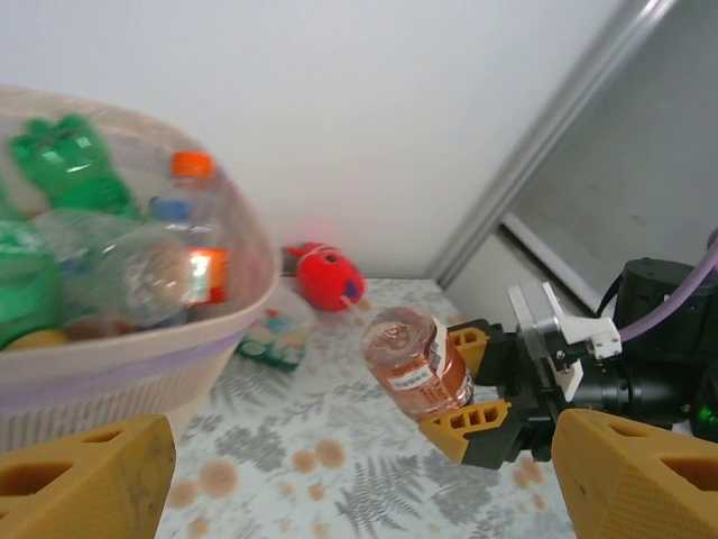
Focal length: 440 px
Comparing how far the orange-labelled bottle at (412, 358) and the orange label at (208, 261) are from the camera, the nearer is the orange-labelled bottle.
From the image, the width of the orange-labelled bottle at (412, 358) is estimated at 2.2 in.
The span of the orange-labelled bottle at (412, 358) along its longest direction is 3.2 in.
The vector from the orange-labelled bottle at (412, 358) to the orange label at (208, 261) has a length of 6.4 in.
